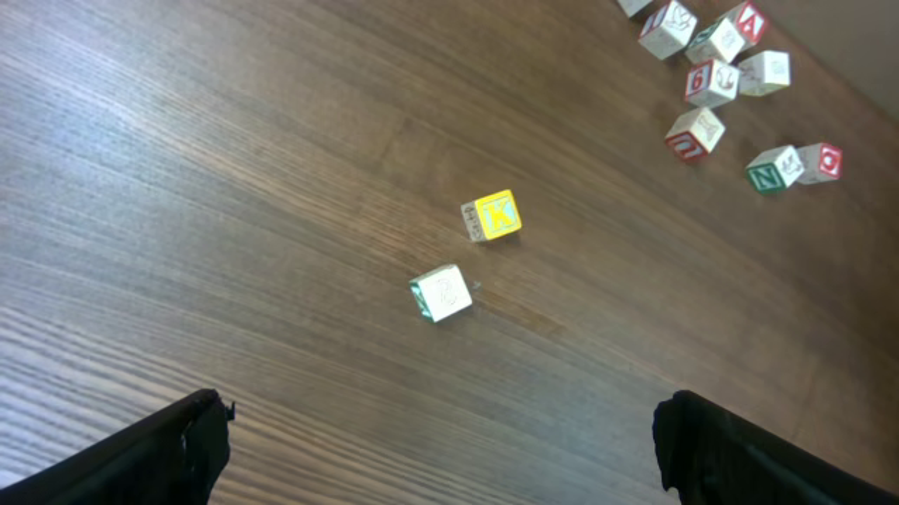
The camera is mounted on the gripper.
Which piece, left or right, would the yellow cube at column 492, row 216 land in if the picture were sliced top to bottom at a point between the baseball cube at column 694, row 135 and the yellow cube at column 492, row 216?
Left
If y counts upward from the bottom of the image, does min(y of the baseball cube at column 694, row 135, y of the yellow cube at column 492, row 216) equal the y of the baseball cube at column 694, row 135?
No
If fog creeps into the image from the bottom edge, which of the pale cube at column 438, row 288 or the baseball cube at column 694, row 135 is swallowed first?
The pale cube
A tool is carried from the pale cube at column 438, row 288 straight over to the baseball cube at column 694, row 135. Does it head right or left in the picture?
Right
